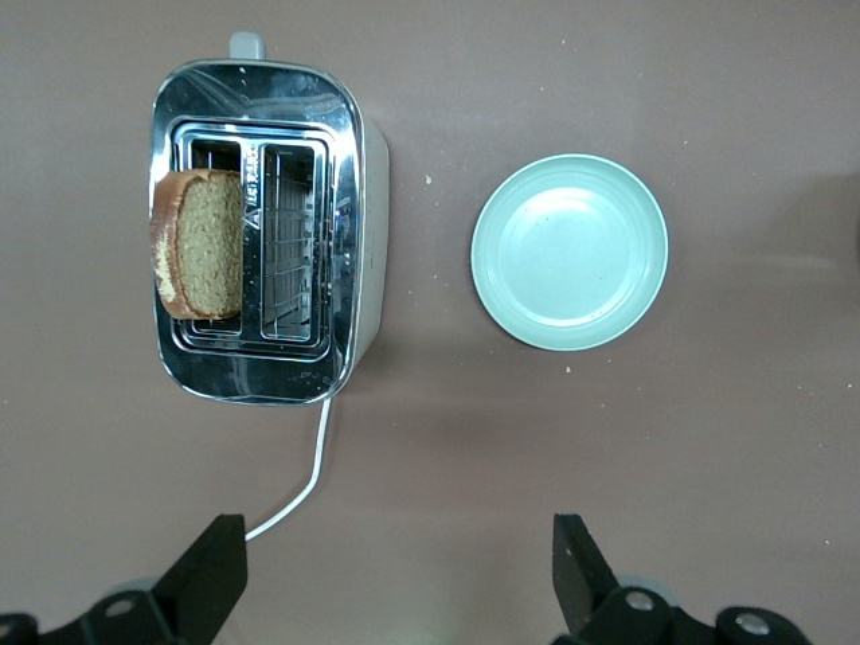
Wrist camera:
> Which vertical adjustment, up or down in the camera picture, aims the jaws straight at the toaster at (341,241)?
Move up in the image.
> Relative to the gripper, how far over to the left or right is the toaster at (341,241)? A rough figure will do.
Looks like 56 millimetres left.
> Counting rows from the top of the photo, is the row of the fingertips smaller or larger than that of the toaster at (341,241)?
The row number is larger for the fingertips.
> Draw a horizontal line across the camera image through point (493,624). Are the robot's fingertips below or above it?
The robot's fingertips appear above point (493,624) in the camera image.
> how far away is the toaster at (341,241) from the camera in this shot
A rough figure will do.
Estimated at 371 millimetres.
